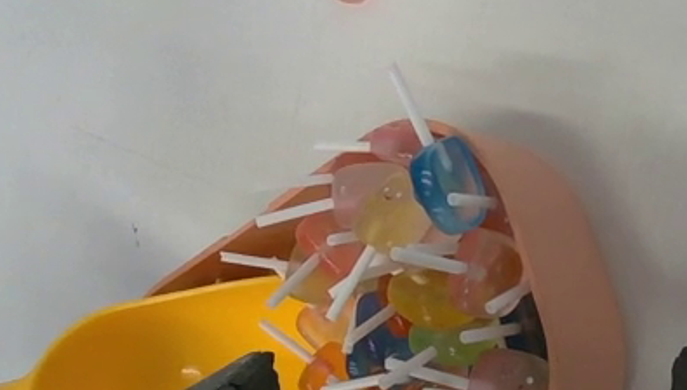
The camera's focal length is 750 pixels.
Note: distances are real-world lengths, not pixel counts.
How far apart, point to point, are the spot at pixel (590, 387) and the spot at pixel (656, 143)? Round it. Reply in plain English. About 0.07m.
Need depth of the spot at pixel (660, 162) from the camera. Round it. Reply in plain English. Roughly 0.19m from the viewpoint.
Range to the spot at pixel (540, 387)? Round it. Reply in plain English. About 0.16m from the camera.
Which lies at the greater depth: the spot at pixel (308, 253) or the spot at pixel (590, 387)? Reply in plain English. The spot at pixel (308, 253) is farther.
How far away from the viewer does the spot at pixel (656, 143) sit? Round it. Reply in plain English. About 0.19m from the camera.
